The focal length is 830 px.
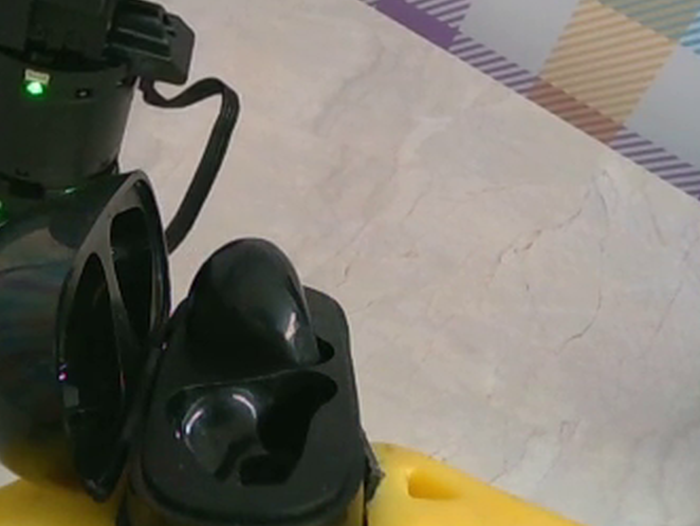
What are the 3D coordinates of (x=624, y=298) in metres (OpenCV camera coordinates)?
(0.178, 0.022, 0.576)

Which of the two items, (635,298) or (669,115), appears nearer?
(635,298)

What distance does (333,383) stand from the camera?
0.08m

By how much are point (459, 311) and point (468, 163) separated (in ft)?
0.51

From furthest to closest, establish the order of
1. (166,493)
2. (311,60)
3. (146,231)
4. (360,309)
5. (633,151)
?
(633,151)
(311,60)
(360,309)
(146,231)
(166,493)

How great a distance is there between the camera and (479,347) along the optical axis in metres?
0.50

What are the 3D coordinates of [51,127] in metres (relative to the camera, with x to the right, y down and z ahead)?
(-0.092, -0.042, 0.245)

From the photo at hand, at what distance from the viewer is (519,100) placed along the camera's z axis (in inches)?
28.36

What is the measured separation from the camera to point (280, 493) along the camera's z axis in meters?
0.07

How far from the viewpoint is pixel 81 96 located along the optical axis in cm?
23.9

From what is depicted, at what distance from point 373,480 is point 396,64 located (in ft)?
2.14

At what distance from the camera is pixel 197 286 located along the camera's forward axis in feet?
0.28

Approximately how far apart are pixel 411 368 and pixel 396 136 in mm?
217

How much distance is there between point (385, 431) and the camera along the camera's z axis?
0.43 metres

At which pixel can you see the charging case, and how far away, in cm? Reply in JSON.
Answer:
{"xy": [244, 446], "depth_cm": 7.6}

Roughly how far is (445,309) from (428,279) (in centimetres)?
2.3

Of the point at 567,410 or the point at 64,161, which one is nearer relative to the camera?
the point at 64,161

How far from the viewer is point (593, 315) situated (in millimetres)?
553
